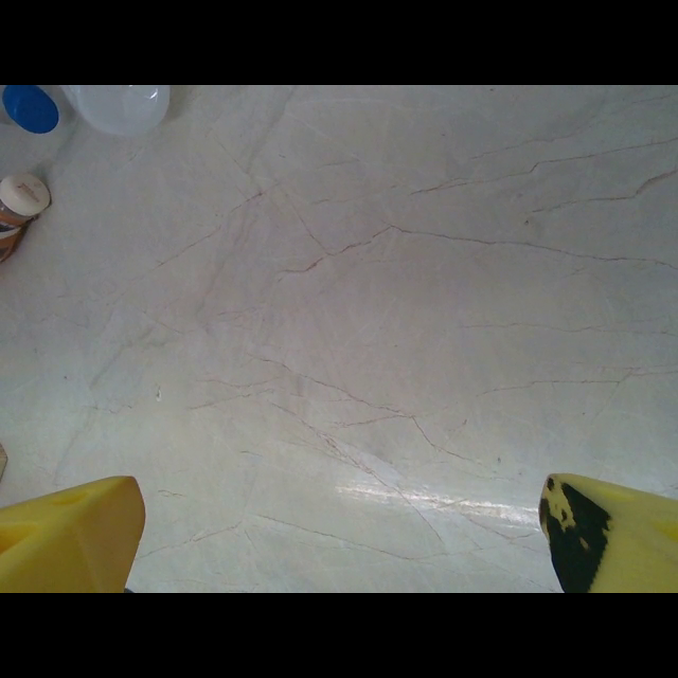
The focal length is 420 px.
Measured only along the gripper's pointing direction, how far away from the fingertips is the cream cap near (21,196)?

0.287 m ahead.

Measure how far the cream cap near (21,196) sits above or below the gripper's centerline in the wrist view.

Around 0.029 m up, I think.

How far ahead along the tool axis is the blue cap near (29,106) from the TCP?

0.267 m ahead.

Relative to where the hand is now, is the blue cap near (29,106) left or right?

Looks like left.

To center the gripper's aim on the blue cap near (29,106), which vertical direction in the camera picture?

Up, in its own frame.

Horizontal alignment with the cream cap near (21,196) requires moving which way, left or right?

Left.

